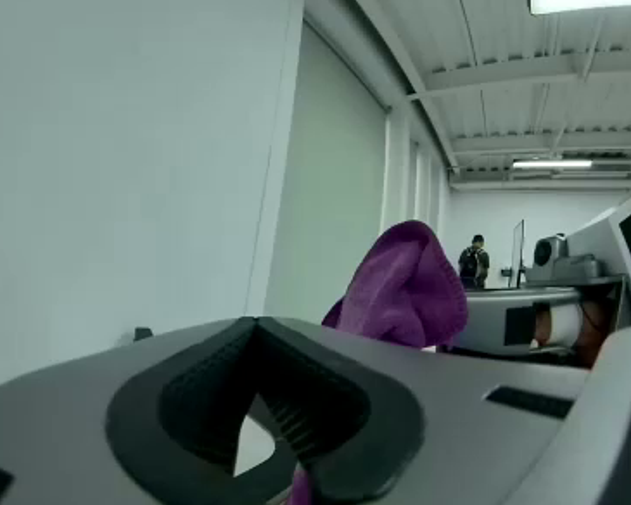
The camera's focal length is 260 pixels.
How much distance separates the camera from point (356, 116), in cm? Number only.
180

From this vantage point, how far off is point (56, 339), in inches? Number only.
17

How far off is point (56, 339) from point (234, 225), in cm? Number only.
61

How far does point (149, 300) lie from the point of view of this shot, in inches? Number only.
25

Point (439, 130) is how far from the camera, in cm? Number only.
294

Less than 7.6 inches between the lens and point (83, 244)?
Nope

